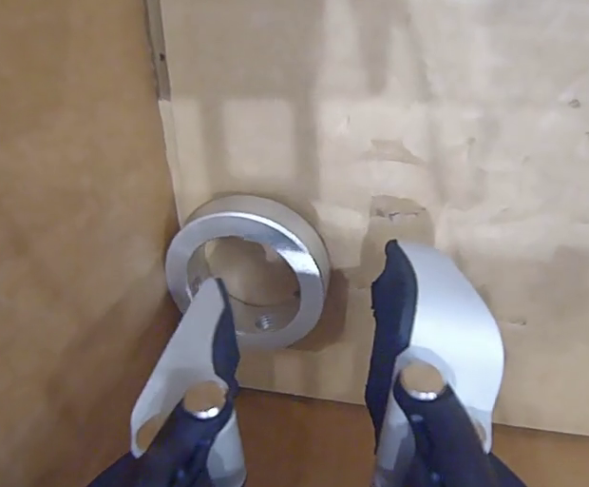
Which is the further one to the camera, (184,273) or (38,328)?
(184,273)

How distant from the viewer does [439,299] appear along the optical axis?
9.5 cm

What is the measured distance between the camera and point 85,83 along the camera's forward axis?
9.6cm

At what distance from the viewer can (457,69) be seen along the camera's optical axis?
0.110m

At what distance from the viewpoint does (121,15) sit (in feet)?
0.350

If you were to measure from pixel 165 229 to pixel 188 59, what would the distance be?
1.86 inches

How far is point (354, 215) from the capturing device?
13.4cm

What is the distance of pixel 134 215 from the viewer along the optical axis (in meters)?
0.119

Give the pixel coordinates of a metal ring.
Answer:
(247,269)

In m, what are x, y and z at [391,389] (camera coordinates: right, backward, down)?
(0.018, -0.086, 0.029)

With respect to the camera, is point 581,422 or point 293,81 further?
point 581,422

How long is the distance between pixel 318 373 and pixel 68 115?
0.117m

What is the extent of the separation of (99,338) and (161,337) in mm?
33

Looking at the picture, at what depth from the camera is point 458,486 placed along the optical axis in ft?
0.212

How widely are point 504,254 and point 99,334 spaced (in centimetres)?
11.1

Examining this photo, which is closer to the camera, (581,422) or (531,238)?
(531,238)

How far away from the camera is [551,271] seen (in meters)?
0.129

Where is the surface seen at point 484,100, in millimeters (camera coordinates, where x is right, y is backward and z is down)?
(46, -112, -35)
